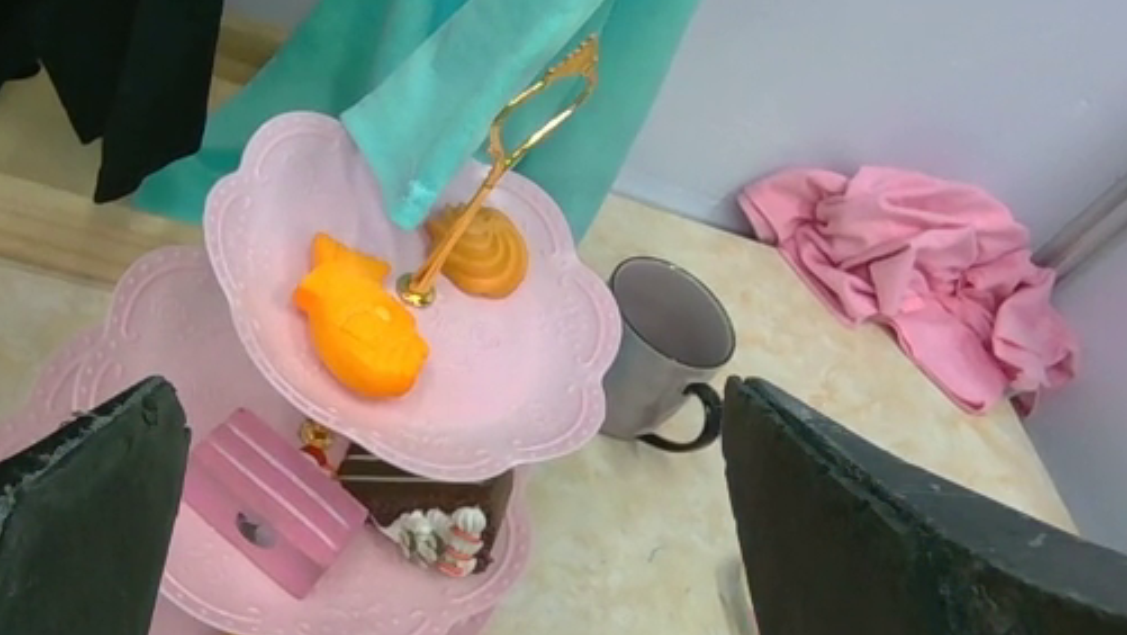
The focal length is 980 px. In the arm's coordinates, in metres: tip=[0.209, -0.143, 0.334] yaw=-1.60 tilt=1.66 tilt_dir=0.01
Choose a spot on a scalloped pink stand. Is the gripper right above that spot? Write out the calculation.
Scalloped pink stand: at (541, 388)
Going straight down, the gripper lands: below the picture
Offset right in the picture ≈ 0.088 m
Offset up in the picture ≈ 0.122 m
Picture right, in the arm's axes = (cos(yaw), sin(yaw)) = (cos(-1.60), sin(-1.60)) = (-0.029, -1.000)
Picture up, in the arm's axes = (-sin(yaw), cos(yaw)) = (1.000, -0.029)
Move = offset right × picture right + offset up × picture up = 0.088 × (-0.029, -1.000) + 0.122 × (1.000, -0.029) = (0.119, -0.092) m
New position = tip + move = (0.209, -0.143) + (0.119, -0.092) = (0.328, -0.235) m
Distance to move = √(0.119² + (-0.092)²) = 0.150 m
Lined up (within 0.02 m)? 0.150 ≥ 0.02, so no
